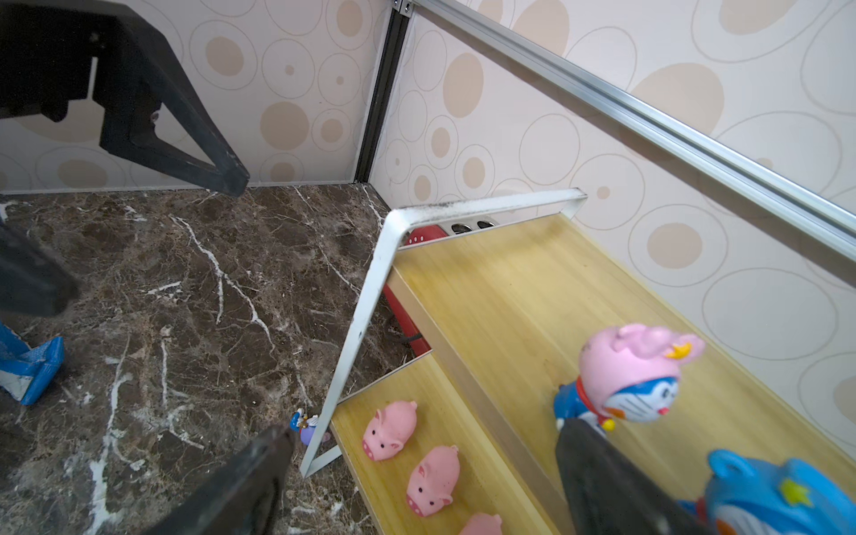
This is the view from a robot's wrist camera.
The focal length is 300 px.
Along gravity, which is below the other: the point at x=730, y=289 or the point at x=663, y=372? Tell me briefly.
The one that's lower is the point at x=730, y=289.
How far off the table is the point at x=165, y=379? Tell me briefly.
The point at x=165, y=379 is 0.0 cm above the table.
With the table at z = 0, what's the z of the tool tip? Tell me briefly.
The tool tip's height over the table is 33.3 cm.
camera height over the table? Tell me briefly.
The lens's height over the table is 42.6 cm.
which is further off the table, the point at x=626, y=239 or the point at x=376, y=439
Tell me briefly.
Of the point at x=626, y=239 and the point at x=376, y=439, the point at x=626, y=239 is higher.
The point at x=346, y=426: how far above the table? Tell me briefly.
Measured up from the table, the point at x=346, y=426 is at 16.1 cm.
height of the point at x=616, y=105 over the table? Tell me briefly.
Relative to the table, the height of the point at x=616, y=105 is 41.4 cm.
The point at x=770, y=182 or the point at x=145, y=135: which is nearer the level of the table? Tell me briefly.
The one that's lower is the point at x=145, y=135.
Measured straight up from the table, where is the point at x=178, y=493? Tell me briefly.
Relative to the table, the height of the point at x=178, y=493 is 0.0 cm.
